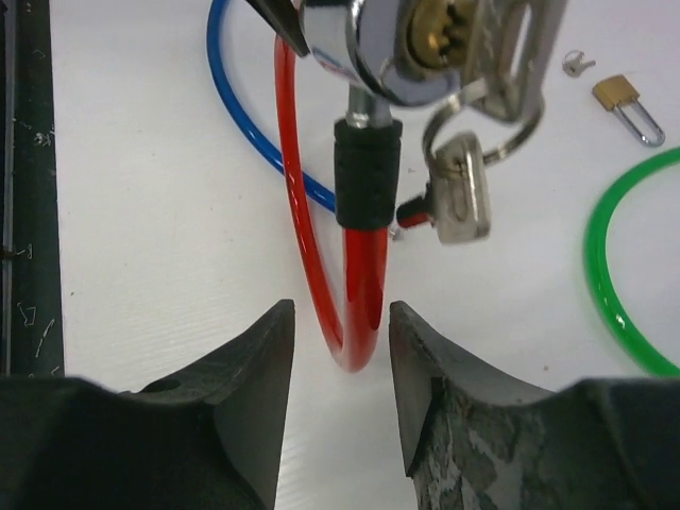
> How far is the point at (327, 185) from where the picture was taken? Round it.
32 centimeters
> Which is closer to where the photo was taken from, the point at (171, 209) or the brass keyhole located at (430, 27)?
The brass keyhole located at (430, 27)
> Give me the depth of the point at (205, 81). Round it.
36 centimeters
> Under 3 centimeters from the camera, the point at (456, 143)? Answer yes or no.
No
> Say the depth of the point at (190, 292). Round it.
28 centimeters
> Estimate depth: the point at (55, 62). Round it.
37 centimeters
